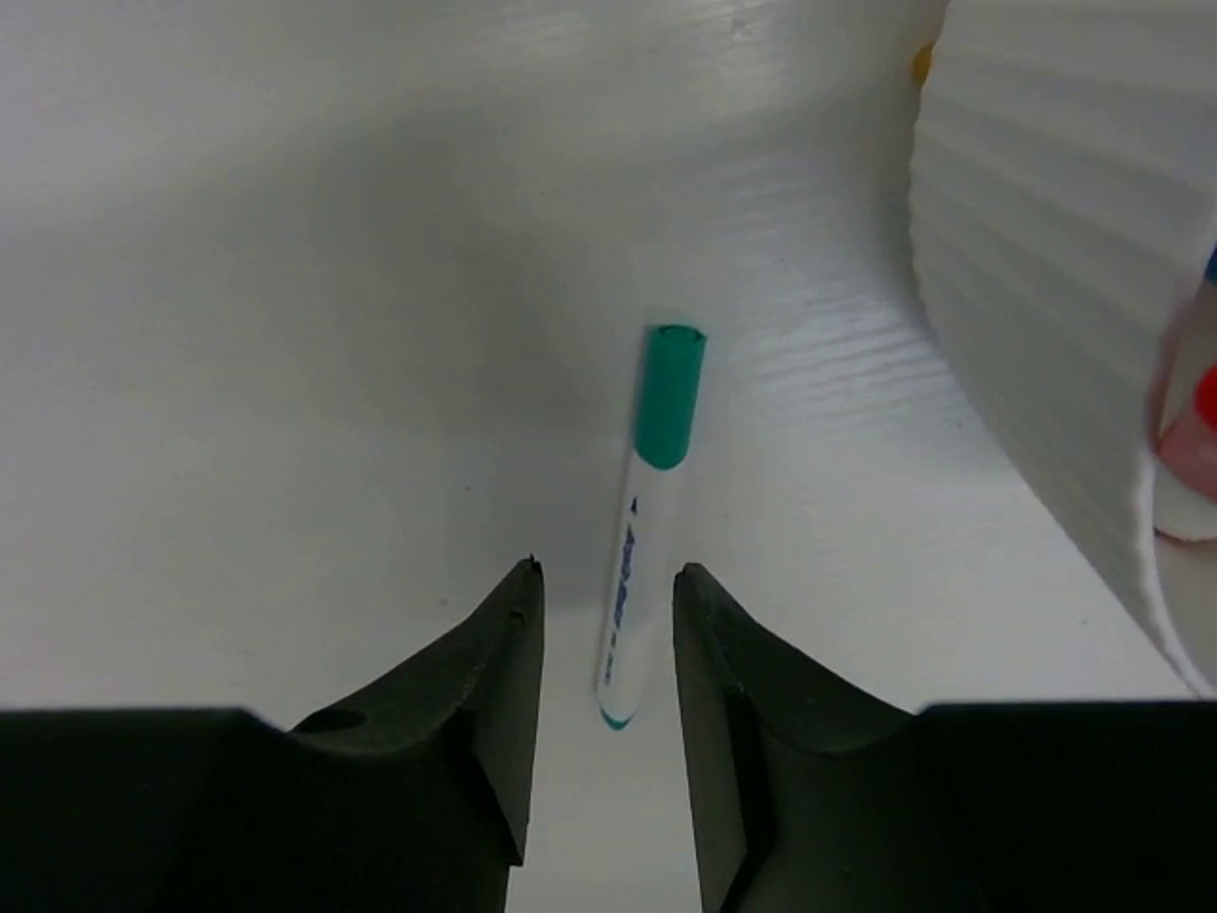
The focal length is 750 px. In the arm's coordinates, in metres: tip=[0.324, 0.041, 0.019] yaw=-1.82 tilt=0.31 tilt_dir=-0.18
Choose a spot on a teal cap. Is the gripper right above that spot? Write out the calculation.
Teal cap: at (674, 347)
Spot straight below the gripper: (613, 476)
Offset right in the picture ~ 0.014 m
Offset up in the picture ~ 0.035 m
Picture right, in the arm's axes = (cos(yaw), sin(yaw)) = (cos(-1.82), sin(-1.82)) = (-0.247, -0.969)
Picture up, in the arm's axes = (-sin(yaw), cos(yaw)) = (0.969, -0.247)
Move = offset right * picture right + offset up * picture up = 0.014 * (-0.247, -0.969) + 0.035 * (0.969, -0.247) = (0.030, -0.022) m
Goal = tip + move = (0.324, 0.041) + (0.030, -0.022) = (0.354, 0.019) m
Distance to move = sqrt(0.030**2 + (-0.022)**2) = 0.037 m
Lined up (within 0.02 m)? 0.037 >= 0.02, so no
